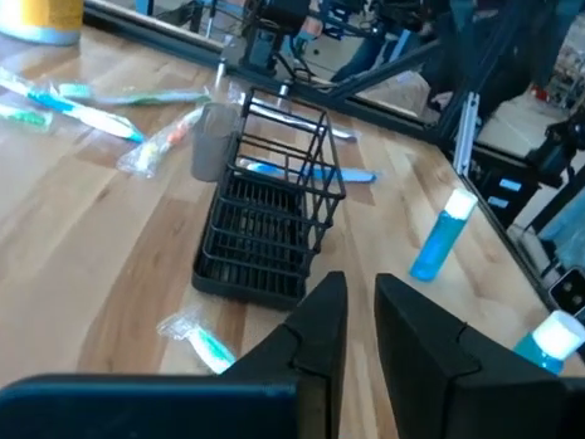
Input: Can you tell how far the surface at column 486, row 66 is from the camera? Give it in centimetres. Digits only.
Output: 67.1
Input: How far off is the surface at column 491, row 344 from whoever took this picture? Give it in centimetres. Digits only.
Output: 6.4
Input: Estimate, in the real 3D scene, the distance from the surface at column 130, row 38 to the surface at column 486, row 66. Give it in centimetres. Digits only.
Output: 59.0
Input: farther from camera: the surface at column 352, row 108 or the surface at column 482, row 303?
Output: surface at column 352, row 108
Input: Camera distance of the surface at column 293, row 228? Give it in centimetres. Digits only.
Output: 37.1
